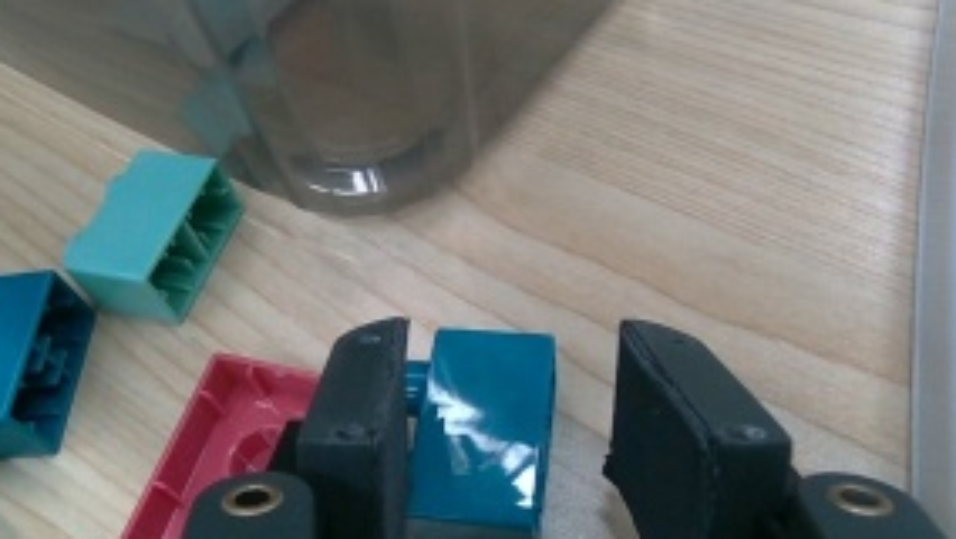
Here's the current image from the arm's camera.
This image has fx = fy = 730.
<question>How wide is the teal block at <143, 250> where the fingers would close on it? A rough figure will do.</question>
<answer>around 1 inch</answer>
